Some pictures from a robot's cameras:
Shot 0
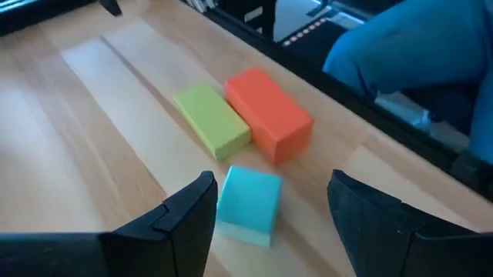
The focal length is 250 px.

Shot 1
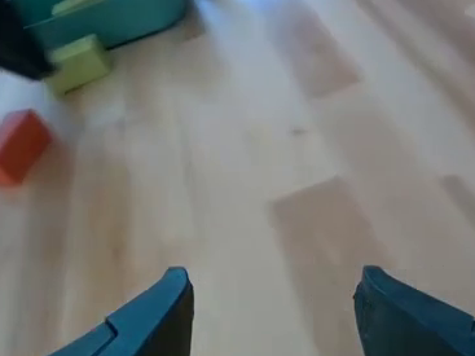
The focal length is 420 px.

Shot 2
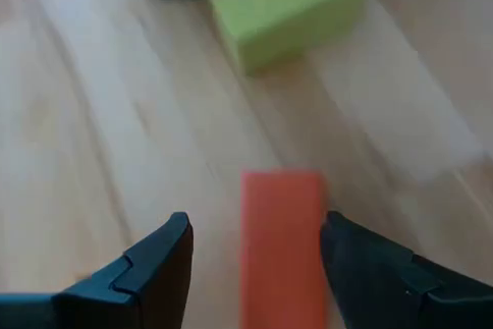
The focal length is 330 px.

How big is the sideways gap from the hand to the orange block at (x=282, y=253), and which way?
right: 1.0 cm

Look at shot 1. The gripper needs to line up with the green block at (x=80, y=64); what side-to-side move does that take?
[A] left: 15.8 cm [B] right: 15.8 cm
A

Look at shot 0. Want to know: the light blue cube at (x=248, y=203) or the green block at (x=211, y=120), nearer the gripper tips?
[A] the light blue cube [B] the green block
A

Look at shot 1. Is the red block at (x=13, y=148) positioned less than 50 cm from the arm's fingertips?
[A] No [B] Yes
B

